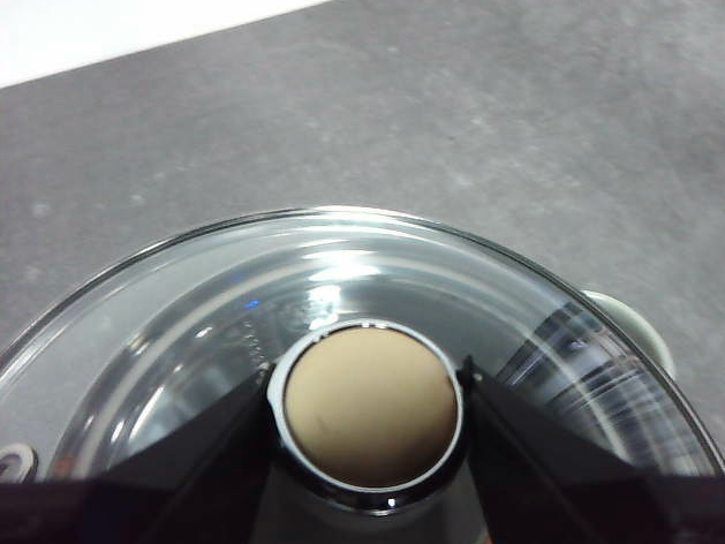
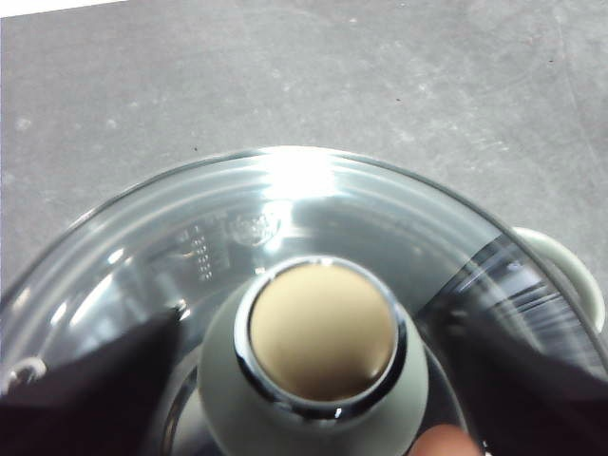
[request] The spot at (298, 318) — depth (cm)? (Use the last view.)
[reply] 11.0 centimeters
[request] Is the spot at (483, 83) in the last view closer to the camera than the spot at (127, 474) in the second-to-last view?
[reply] no
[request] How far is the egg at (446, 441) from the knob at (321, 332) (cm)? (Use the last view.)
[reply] 13.4 centimeters
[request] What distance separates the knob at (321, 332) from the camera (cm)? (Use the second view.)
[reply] 10.8 centimeters
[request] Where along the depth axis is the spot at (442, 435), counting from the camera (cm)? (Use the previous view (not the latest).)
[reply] 10.7 centimeters
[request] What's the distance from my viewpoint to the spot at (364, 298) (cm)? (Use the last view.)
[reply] 11.4 centimeters
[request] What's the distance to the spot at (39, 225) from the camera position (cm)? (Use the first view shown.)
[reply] 45.0 centimeters
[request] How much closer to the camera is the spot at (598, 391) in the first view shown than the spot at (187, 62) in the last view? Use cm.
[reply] 31.3 centimeters
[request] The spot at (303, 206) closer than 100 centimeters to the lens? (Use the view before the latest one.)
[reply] yes
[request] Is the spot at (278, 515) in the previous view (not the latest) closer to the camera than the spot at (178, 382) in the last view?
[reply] yes
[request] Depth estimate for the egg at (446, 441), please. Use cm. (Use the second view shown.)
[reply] 20.2 centimeters
